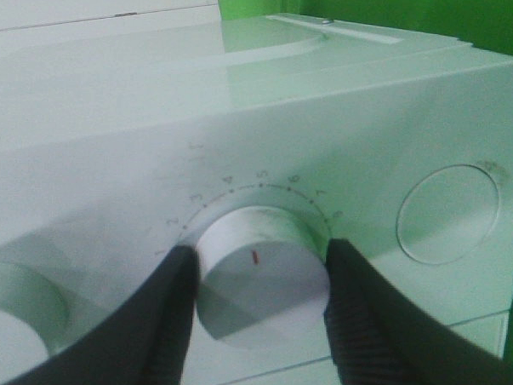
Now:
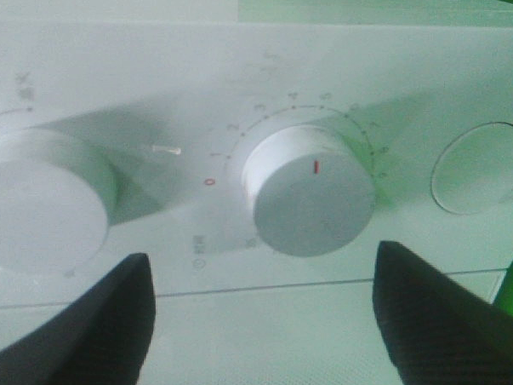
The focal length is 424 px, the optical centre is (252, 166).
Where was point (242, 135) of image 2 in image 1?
[184, 227]
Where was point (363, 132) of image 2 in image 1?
[311, 201]
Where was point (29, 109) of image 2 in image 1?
out of view
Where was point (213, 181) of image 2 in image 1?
hidden
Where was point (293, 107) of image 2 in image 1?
[231, 191]
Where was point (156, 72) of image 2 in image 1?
[78, 184]
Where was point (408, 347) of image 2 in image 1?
on the gripper
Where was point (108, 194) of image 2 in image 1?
[48, 320]
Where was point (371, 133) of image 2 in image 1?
[320, 200]
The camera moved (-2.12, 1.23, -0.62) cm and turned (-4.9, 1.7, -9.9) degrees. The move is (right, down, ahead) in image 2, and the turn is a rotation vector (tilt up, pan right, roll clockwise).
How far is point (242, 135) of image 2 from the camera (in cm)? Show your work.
In image 1: (184, 227)
Lens distortion: small
Without the rotation = (184, 227) rotated by (4.9, -1.7, 9.9) degrees = (165, 177)
Disparity in x = 165 − 242 = -77 px
Pixels from centre = 165 − 252 = -87 px
Depth = (focal length × move right − pixels from centre × move ahead) / disparity = (424 × (-2.12) − (-87) × (-0.62)) / (-77) = (-898.88 − 53.94) / (-77) = -952.82 / (-77) = 12.4 cm
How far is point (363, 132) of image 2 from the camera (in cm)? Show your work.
In image 1: (311, 201)
Lens distortion: small
Without the rotation = (311, 201) rotated by (4.9, -1.7, 9.9) degrees = (294, 173)
Disparity in x = 294 − 363 = -69 px
Pixels from centre = 294 − 252 = 42 px
Depth = (focal length × move right − pixels from centre × move ahead) / disparity = (424 × (-2.12) − 42 × (-0.62)) / (-69) = (-898.88 − (-26.04)) / (-69) = -872.84 / (-69) = 12.6 cm
